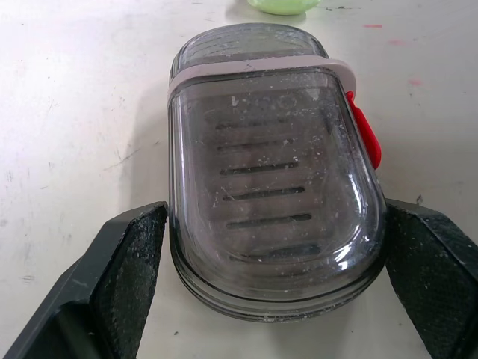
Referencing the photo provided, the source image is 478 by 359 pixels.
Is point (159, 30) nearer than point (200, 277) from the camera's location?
No

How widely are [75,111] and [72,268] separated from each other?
0.125 m

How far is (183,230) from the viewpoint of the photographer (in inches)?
3.25

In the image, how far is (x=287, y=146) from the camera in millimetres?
93

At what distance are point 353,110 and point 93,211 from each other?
0.112 m

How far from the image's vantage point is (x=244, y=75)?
10.4cm

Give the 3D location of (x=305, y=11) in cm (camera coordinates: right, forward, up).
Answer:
(4.4, 19.6, 11.4)

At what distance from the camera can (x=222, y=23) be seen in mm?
196

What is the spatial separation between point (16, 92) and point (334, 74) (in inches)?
7.19

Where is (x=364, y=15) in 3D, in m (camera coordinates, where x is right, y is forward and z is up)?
(0.082, 0.191, 0.109)

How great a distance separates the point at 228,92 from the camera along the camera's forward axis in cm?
10.2

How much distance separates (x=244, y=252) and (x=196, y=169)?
30mm

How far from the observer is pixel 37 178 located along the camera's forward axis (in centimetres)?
13.7

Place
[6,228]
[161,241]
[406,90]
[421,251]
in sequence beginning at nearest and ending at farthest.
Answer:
[421,251]
[161,241]
[6,228]
[406,90]

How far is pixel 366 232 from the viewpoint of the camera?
7.9 cm

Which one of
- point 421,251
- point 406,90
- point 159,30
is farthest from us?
point 159,30

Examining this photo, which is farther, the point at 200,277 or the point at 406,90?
the point at 406,90

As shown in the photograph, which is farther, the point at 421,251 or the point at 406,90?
the point at 406,90

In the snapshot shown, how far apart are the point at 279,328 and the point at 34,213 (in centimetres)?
11.3

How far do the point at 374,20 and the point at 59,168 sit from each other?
0.672ft

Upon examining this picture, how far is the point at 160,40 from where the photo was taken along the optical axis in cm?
19.1

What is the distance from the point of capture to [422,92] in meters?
0.153

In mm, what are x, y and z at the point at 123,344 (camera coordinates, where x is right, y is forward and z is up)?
(-27, 66, -37)
